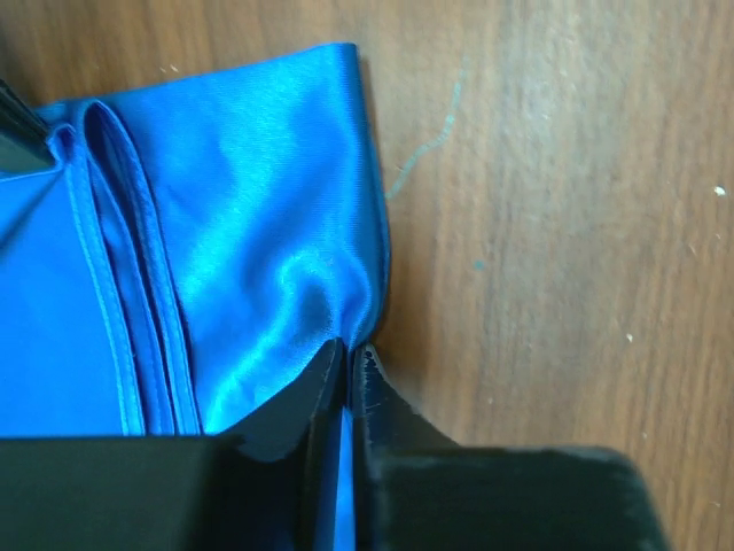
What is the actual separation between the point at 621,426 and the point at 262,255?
5.13 inches

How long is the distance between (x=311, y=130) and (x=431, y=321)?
0.07 meters

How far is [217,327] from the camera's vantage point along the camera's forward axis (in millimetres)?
151

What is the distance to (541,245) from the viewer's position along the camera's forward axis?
0.14m

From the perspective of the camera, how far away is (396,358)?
15.1 centimetres

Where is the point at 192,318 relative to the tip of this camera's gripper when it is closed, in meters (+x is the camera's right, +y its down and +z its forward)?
(-0.054, -0.011, 0.003)

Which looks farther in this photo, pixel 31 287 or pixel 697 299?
pixel 31 287

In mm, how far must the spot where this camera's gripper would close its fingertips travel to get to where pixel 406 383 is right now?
23

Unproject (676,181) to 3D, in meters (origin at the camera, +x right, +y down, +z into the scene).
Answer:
(0.087, -0.028, 0.128)

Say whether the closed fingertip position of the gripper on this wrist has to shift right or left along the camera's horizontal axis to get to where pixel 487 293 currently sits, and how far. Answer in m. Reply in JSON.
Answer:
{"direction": "right", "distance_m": 0.044}

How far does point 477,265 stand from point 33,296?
154mm

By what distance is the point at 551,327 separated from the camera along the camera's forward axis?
14.2 cm

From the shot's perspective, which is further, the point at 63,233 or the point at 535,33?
the point at 63,233

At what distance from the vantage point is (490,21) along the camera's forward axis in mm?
125

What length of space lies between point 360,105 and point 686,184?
97 mm

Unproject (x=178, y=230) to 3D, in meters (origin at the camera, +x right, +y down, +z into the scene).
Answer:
(-0.064, -0.016, 0.146)

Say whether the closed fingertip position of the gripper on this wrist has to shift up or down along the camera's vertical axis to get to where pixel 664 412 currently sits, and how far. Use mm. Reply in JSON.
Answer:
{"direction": "down", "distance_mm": 19}

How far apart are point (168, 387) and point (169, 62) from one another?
4.27 inches

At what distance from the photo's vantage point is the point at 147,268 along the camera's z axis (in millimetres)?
149

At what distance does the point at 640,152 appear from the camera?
127 mm

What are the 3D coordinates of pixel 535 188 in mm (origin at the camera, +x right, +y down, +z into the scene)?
(48, -27, 133)

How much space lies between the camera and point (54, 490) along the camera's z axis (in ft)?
0.10

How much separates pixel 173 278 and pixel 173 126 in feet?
0.16

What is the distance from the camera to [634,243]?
133mm
